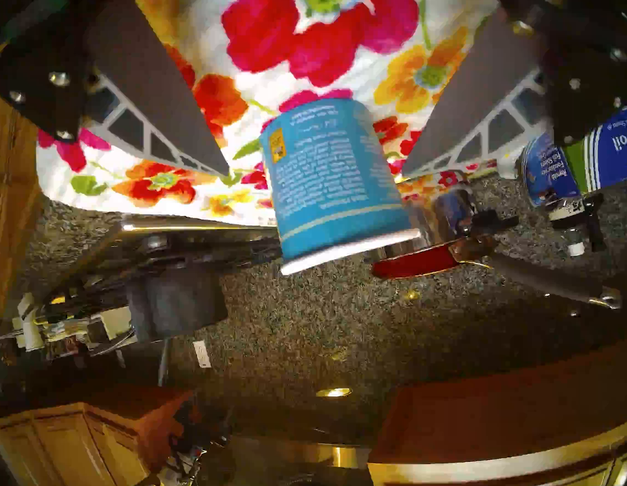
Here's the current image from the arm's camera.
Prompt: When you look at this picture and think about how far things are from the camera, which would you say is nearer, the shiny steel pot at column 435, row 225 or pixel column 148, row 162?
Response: Pixel column 148, row 162.

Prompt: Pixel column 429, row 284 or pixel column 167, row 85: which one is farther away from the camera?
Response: Pixel column 429, row 284.

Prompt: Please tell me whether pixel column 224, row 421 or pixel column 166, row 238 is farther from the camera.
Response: Pixel column 224, row 421.

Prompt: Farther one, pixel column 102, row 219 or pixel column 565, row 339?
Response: Pixel column 565, row 339.

